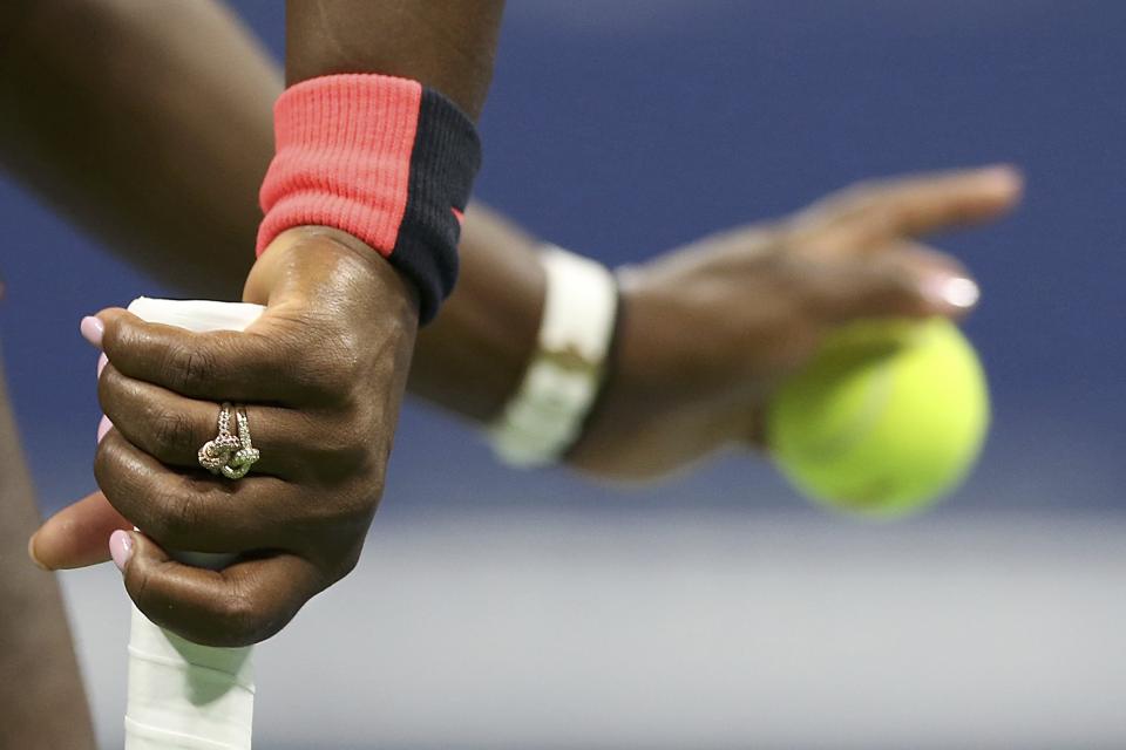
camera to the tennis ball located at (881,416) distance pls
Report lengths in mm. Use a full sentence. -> From where the picture was taken, the tennis ball located at (881,416) is about 762 mm away.
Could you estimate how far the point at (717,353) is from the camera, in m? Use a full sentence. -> Looking through the camera, the point at (717,353) is about 0.683 m away.
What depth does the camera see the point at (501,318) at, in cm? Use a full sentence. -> Measured from the camera, the point at (501,318) is 61.9 cm away.
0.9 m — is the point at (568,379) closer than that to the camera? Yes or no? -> yes
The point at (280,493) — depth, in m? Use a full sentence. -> From where the picture was taken, the point at (280,493) is about 0.395 m away.
